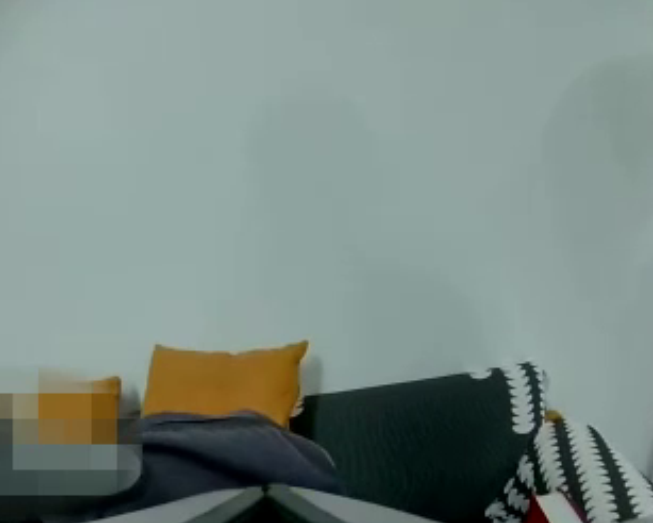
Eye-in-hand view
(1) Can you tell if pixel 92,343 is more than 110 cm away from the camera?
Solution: no
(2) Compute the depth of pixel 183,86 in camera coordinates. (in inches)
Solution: The depth is 27 in.
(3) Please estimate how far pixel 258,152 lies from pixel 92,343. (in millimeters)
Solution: Somewhere around 683 mm.
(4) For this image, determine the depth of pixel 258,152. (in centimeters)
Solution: 68 cm.
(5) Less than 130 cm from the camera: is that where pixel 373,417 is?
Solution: yes
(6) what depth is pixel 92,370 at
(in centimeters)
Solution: Estimated at 74 cm.
